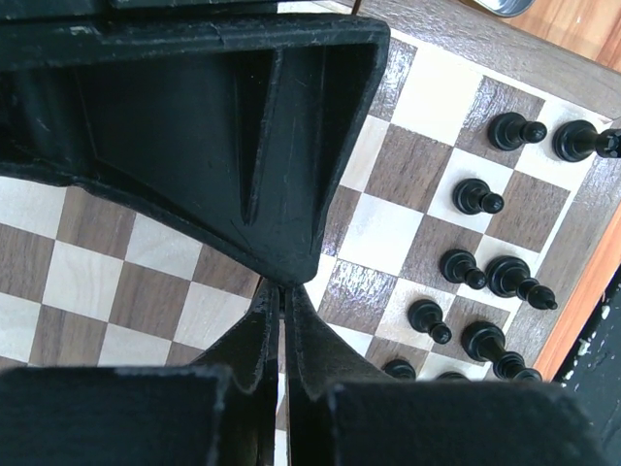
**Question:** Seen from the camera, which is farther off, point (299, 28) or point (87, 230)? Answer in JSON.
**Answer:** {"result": "point (87, 230)"}

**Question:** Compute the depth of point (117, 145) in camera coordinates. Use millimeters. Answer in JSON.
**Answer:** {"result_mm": 82}

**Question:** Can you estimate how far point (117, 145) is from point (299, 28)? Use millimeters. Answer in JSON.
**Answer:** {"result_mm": 41}

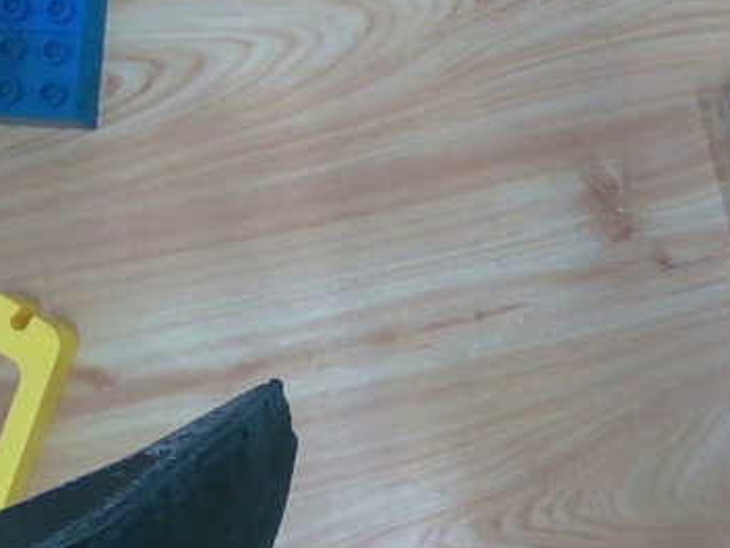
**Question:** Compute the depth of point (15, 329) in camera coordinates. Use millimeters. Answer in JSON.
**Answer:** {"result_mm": 359}

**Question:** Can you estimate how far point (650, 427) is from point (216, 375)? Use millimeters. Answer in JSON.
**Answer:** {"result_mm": 170}

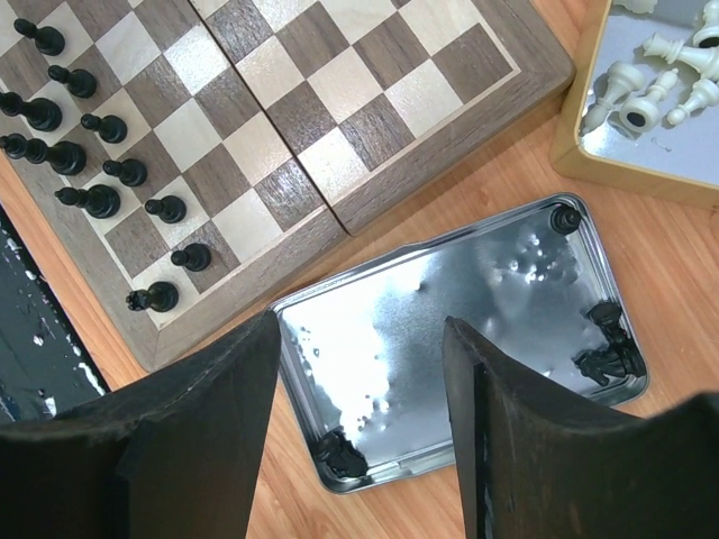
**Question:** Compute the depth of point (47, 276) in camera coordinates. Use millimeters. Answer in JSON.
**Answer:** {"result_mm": 318}

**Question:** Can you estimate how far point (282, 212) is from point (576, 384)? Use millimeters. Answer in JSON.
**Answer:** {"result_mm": 190}

